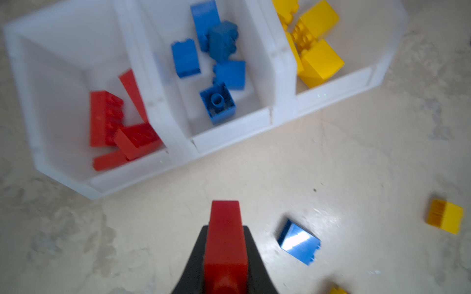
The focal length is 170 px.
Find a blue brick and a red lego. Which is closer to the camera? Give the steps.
Blue brick: pixel (218, 101), depth: about 19.2 cm
Red lego: pixel (226, 259), depth: about 6.1 cm
Comparison: 6.1 < 19.2
Closer: red lego
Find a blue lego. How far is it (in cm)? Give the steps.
Position in the image: (298, 242)
Edges: (291, 254), (306, 231)
Span in the image = sqrt((306 - 291)^2 + (254 - 231)^2) = 27 px
Real span: about 3.2 cm
Distance = focal length * real span / span in the image = 170 * 3.2 / 27 = 20.1 cm
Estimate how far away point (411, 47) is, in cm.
22.4
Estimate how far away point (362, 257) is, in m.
0.21
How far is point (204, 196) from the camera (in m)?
0.22
